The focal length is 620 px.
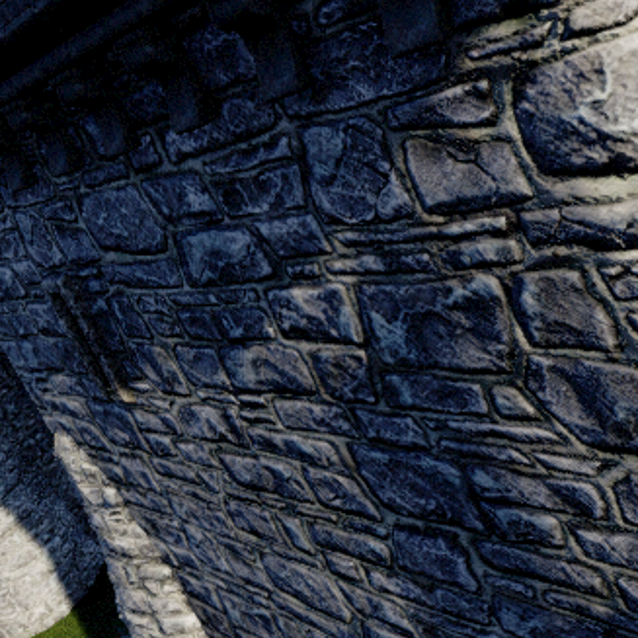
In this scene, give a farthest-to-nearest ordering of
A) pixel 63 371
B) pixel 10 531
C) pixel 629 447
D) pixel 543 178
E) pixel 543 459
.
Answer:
pixel 10 531, pixel 63 371, pixel 543 459, pixel 629 447, pixel 543 178

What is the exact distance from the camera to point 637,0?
306 centimetres

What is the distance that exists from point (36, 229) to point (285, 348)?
3616 millimetres

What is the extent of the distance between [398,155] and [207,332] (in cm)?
310

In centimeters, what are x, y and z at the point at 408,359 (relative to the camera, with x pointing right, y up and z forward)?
(66, -27, 506)

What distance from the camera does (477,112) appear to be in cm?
358

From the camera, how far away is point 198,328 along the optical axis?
252 inches

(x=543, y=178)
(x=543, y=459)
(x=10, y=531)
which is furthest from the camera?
(x=10, y=531)

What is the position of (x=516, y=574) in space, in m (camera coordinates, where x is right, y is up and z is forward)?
(1.56, -2.02, 5.86)

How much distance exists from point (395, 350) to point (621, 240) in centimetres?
191

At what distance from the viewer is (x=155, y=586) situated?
35.7 ft

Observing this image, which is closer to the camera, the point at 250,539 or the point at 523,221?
the point at 523,221

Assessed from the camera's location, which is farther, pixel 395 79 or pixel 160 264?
pixel 160 264

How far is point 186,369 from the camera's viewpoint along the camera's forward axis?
22.9 ft

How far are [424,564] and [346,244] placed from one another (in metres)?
3.42

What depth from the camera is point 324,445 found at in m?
6.34

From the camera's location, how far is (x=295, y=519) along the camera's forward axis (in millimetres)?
7463

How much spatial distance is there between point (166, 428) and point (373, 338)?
3928 mm

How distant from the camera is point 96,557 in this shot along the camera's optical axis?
21916 millimetres

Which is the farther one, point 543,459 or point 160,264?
point 160,264

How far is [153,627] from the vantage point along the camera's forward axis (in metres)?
11.5

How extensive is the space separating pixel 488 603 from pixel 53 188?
229 inches

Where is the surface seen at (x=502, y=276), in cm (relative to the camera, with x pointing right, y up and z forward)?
(115, 31, 417)
